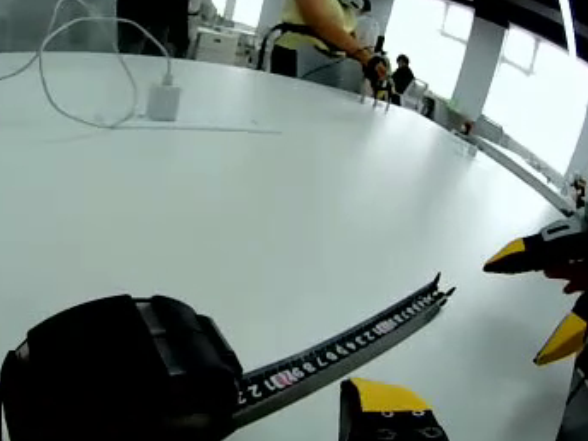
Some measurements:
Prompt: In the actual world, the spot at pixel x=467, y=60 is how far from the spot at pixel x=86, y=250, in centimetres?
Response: They're about 599.2 centimetres apart.

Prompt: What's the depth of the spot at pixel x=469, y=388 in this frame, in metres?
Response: Its depth is about 0.251 metres.

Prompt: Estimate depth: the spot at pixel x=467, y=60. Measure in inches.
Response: The depth is 189.4 inches.

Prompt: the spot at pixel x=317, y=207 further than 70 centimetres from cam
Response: no

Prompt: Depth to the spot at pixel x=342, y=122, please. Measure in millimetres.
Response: I'd estimate 928 millimetres.

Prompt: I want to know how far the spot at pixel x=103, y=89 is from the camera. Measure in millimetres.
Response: The depth is 560 millimetres.

